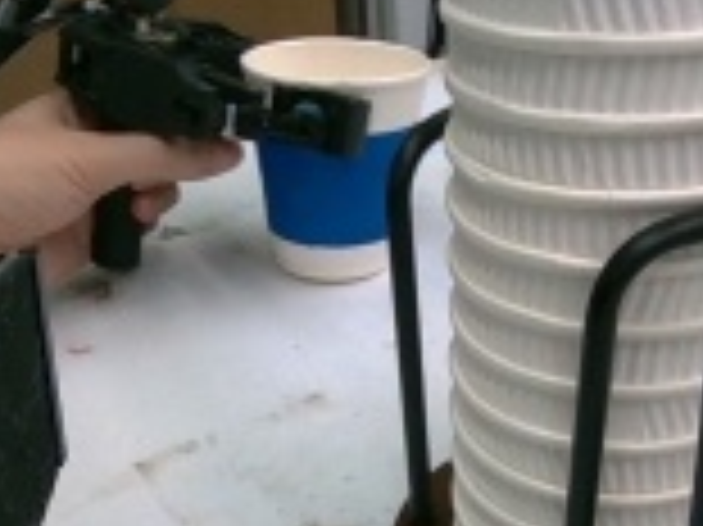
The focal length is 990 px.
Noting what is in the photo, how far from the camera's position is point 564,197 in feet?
0.628

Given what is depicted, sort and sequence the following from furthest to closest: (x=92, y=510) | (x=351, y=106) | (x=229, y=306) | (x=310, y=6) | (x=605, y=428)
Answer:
(x=310, y=6), (x=229, y=306), (x=351, y=106), (x=92, y=510), (x=605, y=428)

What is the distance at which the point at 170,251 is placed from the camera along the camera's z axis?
49.3 centimetres

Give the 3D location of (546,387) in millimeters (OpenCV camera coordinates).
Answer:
(42, 27, 212)

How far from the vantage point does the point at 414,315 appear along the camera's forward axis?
0.255 m

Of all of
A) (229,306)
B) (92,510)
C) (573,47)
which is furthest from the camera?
(229,306)

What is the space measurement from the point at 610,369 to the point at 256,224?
1.115 ft

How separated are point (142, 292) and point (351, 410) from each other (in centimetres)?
14.2

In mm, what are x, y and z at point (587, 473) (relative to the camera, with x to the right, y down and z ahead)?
(49, 44, 204)

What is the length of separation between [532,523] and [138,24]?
274mm

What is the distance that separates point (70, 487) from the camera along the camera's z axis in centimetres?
32.9

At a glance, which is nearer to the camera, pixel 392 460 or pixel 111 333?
pixel 392 460

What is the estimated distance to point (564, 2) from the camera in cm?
18.0

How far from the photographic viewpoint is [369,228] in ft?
1.441

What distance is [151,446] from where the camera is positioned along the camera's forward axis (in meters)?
0.347

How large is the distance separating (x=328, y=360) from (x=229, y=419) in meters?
0.052

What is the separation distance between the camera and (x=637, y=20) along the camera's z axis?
0.177 m

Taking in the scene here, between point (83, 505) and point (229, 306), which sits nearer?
point (83, 505)

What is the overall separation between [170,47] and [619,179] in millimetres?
263

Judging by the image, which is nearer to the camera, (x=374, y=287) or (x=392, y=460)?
(x=392, y=460)

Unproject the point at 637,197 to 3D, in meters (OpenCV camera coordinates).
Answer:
(0.054, -0.012, 0.189)

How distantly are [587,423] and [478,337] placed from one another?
0.037m

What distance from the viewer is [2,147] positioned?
0.390 metres
